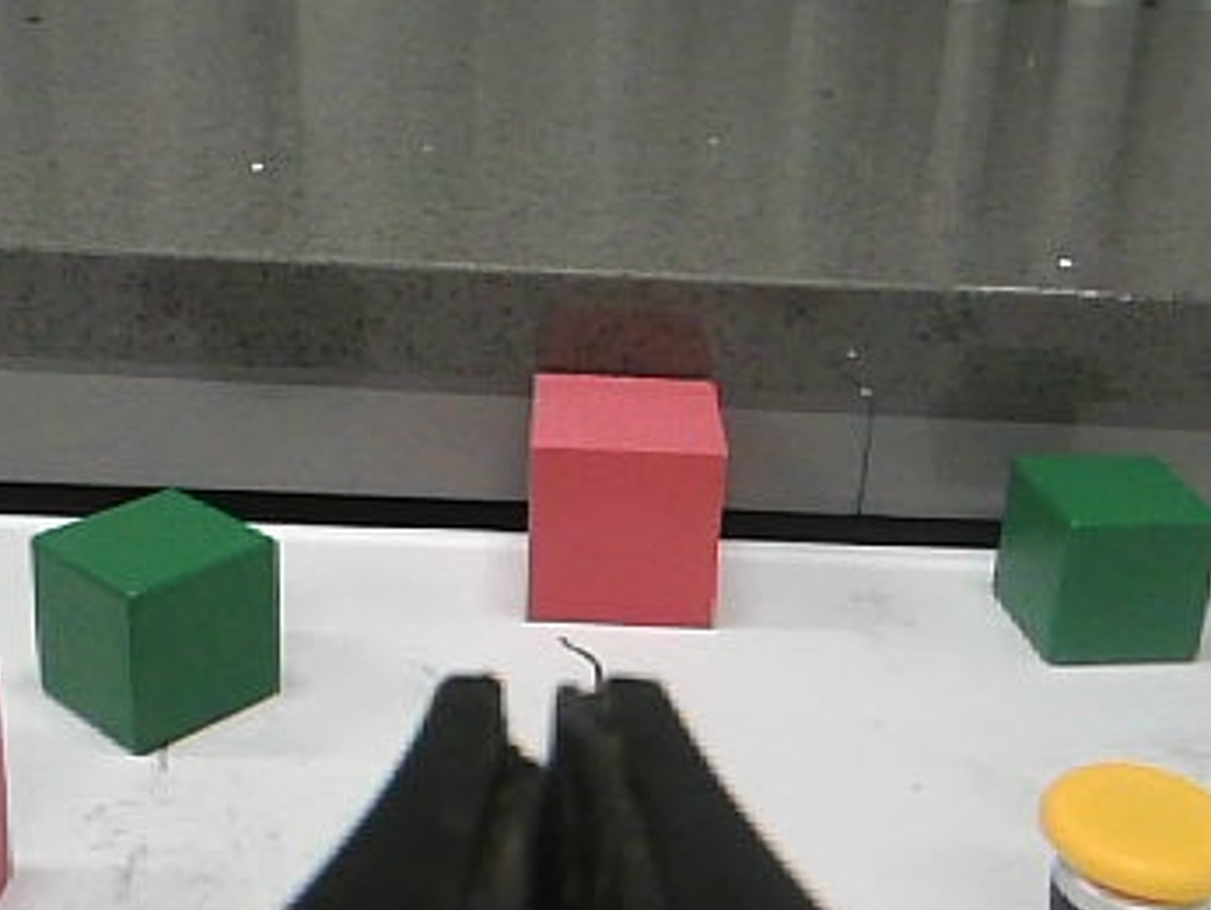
How far is the green cube at (159, 589) from where the picture was taken?
A. 24.5 cm
B. 44.7 cm
Answer: B. 44.7 cm
Width across the green cube at (159, 589), please.
A. 2.5 cm
B. 6.4 cm
C. 10.3 cm
D. 4.0 cm
Answer: B. 6.4 cm
